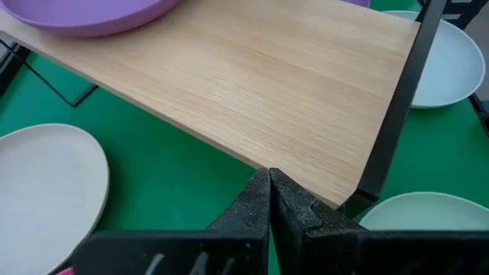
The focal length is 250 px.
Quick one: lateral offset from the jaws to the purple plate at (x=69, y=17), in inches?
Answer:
Left: 7.4 in
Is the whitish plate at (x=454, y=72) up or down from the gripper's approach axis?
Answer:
Up
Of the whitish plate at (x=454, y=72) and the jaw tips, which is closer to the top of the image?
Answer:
The whitish plate at (x=454, y=72)
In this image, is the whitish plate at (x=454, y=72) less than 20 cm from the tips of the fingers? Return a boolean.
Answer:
False
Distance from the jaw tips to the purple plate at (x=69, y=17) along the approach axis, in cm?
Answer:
17.5 cm
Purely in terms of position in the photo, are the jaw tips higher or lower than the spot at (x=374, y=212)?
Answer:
Higher
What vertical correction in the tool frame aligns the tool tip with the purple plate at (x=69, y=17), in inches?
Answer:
Up: 3.4 in
